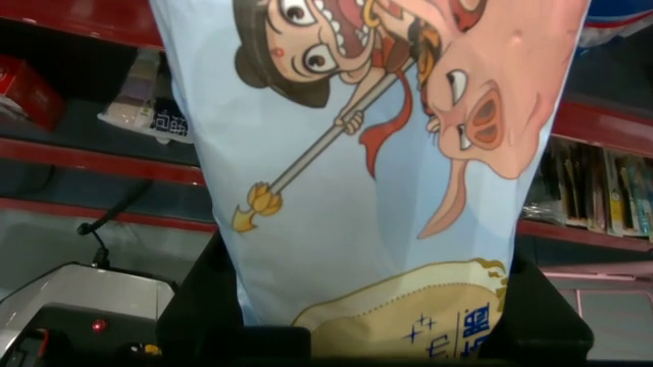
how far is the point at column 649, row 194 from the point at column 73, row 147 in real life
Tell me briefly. About 51.2 inches.
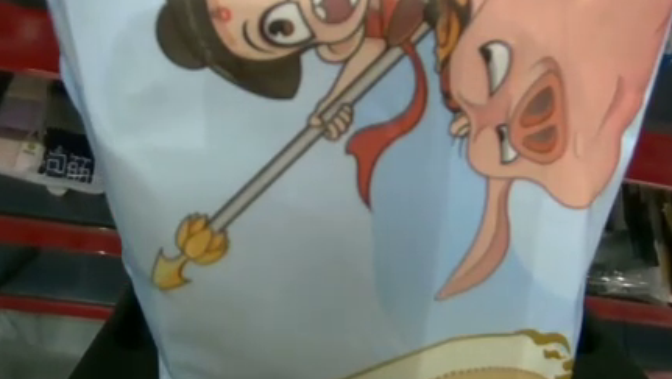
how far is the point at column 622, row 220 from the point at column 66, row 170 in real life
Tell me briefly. About 30.5 inches.
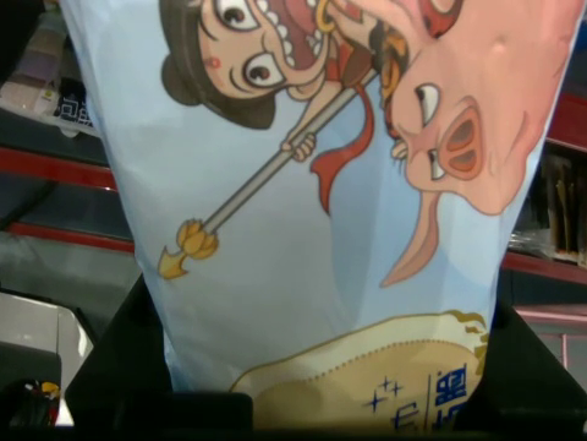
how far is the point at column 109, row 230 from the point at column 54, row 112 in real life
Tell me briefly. About 17.8 inches.
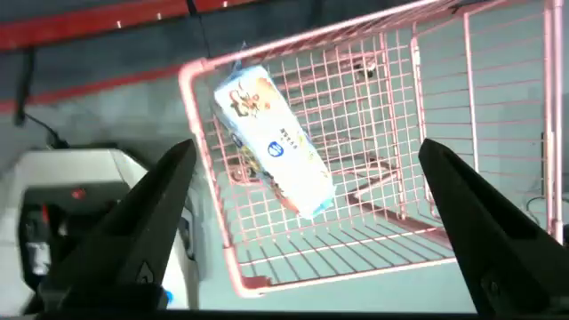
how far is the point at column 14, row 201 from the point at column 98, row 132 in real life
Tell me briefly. About 11.5 inches.
